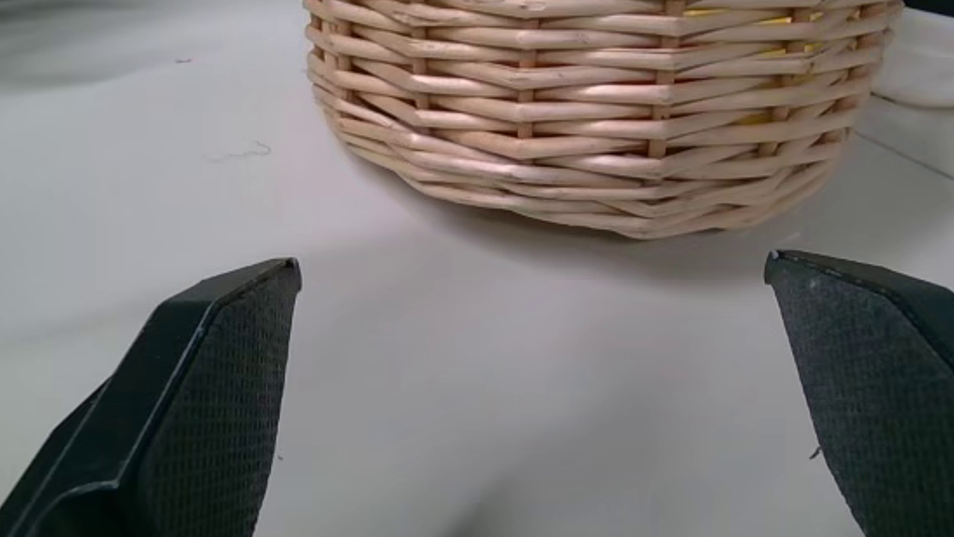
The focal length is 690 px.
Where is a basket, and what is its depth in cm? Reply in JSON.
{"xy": [616, 33], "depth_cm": 15.2}
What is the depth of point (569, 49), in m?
0.16
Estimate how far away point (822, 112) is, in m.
0.17
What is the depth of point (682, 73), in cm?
15.4
